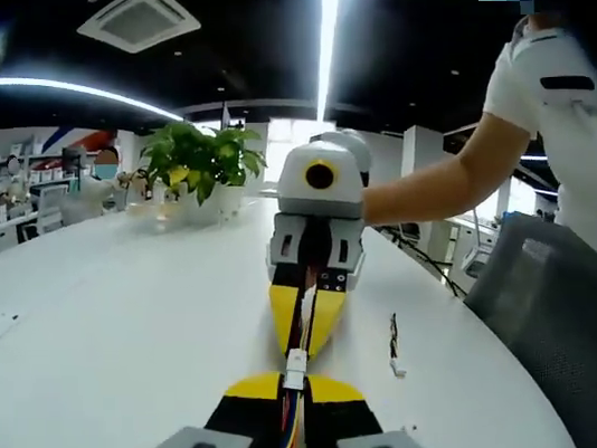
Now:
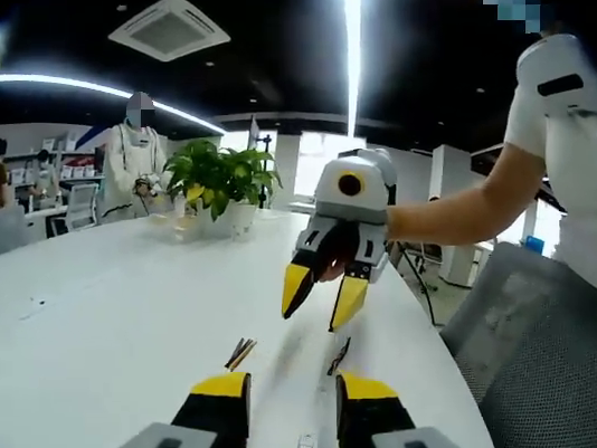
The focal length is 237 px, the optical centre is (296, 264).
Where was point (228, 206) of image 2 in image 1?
[214, 188]
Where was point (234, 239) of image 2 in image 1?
[221, 225]
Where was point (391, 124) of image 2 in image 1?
[362, 108]
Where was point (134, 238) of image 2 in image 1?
[112, 233]
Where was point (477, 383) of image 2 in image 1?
[511, 346]
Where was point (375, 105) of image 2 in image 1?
[345, 90]
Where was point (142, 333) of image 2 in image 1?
[147, 341]
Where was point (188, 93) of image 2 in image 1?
[155, 85]
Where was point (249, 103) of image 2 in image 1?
[217, 92]
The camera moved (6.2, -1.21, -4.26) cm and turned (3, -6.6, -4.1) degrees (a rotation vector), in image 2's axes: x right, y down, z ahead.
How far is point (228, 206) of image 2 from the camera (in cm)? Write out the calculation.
In image 1: (214, 188)
Lens distortion: too large to triangulate
Estimated depth ~ 66.2 cm
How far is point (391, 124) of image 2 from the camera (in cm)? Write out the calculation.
In image 1: (362, 108)
Lens distortion: too large to triangulate
Estimated depth ~ 388.8 cm
